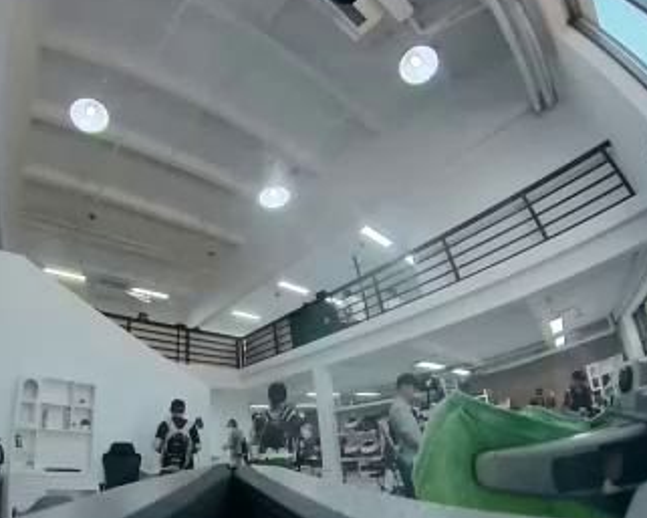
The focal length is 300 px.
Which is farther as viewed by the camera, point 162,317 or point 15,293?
point 162,317

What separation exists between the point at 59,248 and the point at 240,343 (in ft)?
14.643

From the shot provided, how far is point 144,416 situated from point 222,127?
4.204m

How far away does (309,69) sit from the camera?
3825 mm

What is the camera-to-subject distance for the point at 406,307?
13.875 ft

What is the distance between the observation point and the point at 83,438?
85.88 inches

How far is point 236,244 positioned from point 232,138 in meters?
2.445

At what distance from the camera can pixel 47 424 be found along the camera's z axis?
193.0 centimetres

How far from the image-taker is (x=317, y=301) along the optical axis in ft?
17.599

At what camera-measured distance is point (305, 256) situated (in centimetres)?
644.3

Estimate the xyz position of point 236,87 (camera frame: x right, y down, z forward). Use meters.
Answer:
(-1.015, -2.334, 3.828)

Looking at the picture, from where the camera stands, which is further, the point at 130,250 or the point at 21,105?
the point at 130,250

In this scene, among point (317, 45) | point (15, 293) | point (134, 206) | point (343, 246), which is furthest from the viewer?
point (343, 246)

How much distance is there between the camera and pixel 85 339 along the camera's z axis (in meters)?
2.758

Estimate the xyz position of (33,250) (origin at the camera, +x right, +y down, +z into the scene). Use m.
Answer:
(-5.947, -0.463, 4.543)

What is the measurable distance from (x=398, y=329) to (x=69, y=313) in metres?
4.306

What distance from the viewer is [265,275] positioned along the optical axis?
661.8 cm

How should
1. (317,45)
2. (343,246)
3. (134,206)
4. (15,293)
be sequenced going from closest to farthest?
(15,293), (317,45), (134,206), (343,246)

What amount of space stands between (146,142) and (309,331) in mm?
4034

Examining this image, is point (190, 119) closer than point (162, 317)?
Yes

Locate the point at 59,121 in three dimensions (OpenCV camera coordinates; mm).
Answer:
(-3466, -2172, 3145)

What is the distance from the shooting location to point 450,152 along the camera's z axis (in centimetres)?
522.8

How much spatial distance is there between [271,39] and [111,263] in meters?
5.315
